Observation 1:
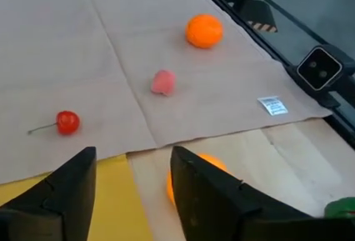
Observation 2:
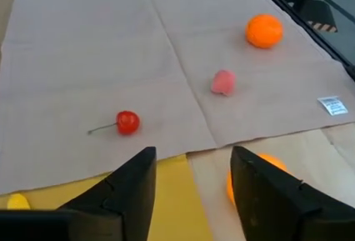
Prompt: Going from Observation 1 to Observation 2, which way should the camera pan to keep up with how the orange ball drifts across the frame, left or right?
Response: right

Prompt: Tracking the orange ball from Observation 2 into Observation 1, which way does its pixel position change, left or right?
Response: left

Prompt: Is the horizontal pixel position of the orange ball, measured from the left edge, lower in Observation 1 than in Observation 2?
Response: yes

